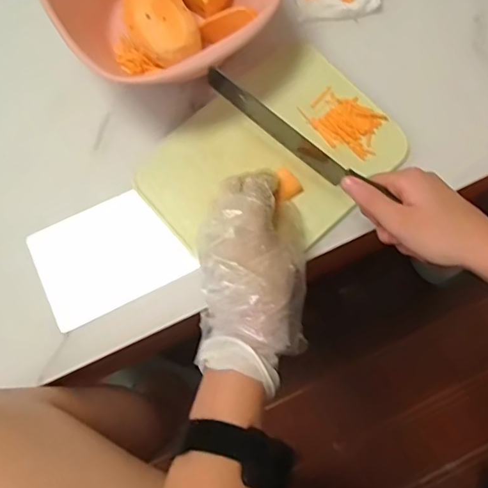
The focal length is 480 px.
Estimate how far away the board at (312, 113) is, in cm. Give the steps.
Edges: (180, 242), (357, 87)
Real size ≈ 24.5 cm
Apparent size = √((357 - 180)² + (242 - 87)²) = 235 px
Distance = focal length × real size / apparent size = 480 × 24.5 / 235 = 50.0 cm
